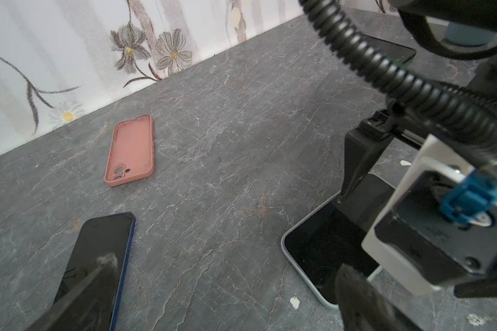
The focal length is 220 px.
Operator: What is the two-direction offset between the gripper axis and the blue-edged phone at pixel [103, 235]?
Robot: 0.152 meters left; 0.132 meters down
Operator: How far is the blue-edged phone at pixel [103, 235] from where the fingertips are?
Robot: 0.248 meters
